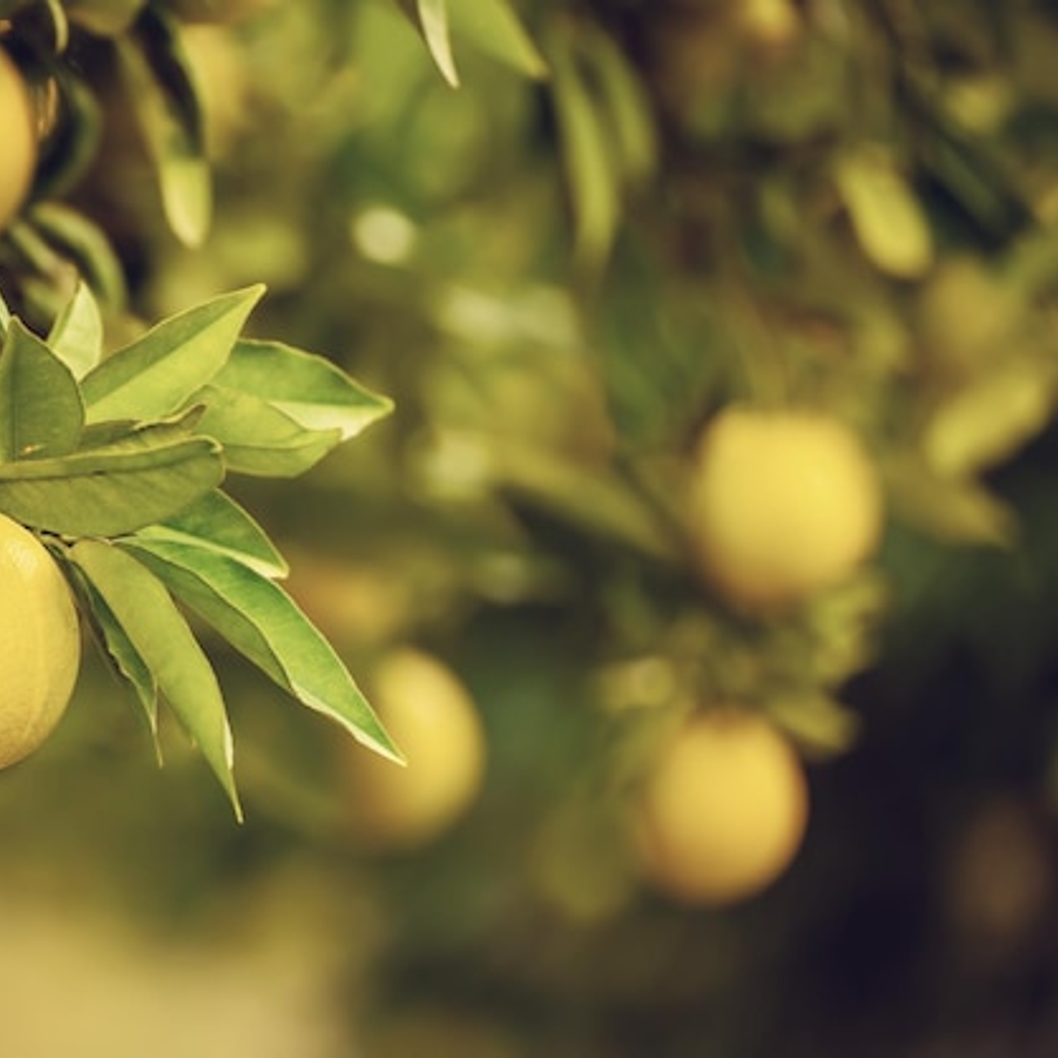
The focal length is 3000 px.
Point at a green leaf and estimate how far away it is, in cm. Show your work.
Position in the image: (267, 631)
Edges: (130, 537), (401, 758)
Span in the image = √((401 - 130)² + (758 - 537)²) = 350 px
Real span ≈ 9.9 cm
Distance = focal length · real span / span in the image = 3000 · 9.9 / 350 = 84.9 cm
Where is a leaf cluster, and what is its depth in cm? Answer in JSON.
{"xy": [89, 461], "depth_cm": 81.9}
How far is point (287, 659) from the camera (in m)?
0.849
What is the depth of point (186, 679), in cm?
85.0
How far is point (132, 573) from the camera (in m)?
0.855
